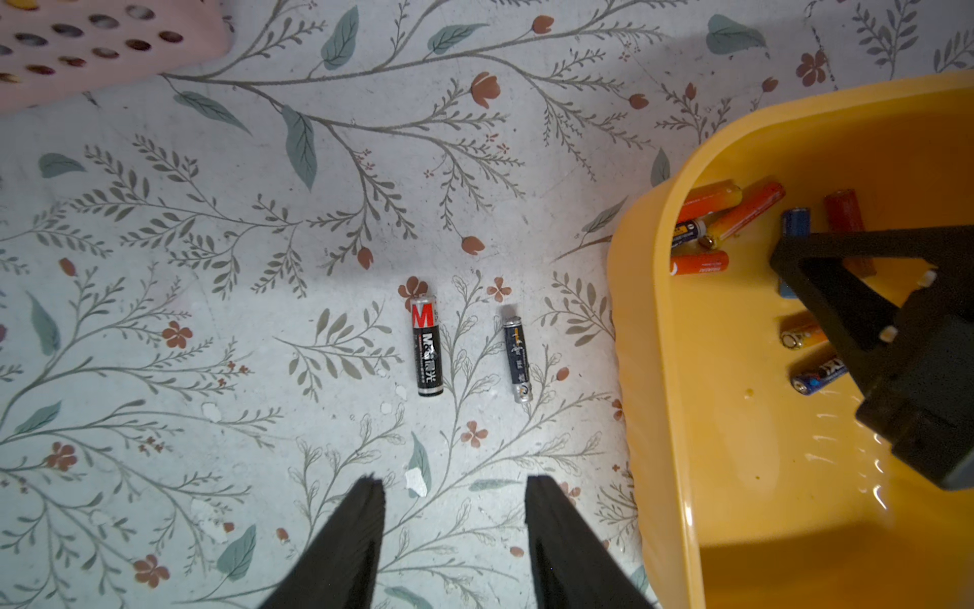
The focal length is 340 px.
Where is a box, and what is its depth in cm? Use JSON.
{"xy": [665, 315], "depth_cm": 11.5}
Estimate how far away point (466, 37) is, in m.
0.175
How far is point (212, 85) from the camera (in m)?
0.174
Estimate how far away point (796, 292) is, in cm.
16.6
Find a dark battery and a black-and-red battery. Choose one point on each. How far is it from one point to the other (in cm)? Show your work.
Dark battery: at (516, 359), depth ≈ 18.0 cm
Black-and-red battery: at (426, 348), depth ≈ 17.5 cm
Gap in the image plane ≈ 4.7 cm
Depth gap = 18.0 − 17.5 = 0.5 cm
Total distance = √(gap in the image plane² + depth gap²) = √(4.7² + 0.5²) = 4.7 cm
